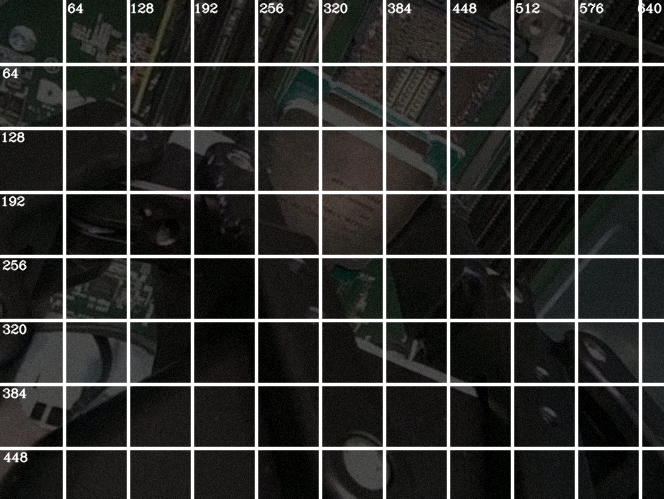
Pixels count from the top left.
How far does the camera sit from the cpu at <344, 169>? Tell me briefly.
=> 14.4 cm or so.
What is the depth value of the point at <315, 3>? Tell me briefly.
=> Approximately 17.9 cm.
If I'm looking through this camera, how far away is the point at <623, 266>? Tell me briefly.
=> Estimated at 21.6 cm.
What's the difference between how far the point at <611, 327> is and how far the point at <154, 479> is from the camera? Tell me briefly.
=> By about 15.5 cm.
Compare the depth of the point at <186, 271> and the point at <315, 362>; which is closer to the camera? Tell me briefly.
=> the point at <315, 362>
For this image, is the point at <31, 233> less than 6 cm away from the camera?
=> No.
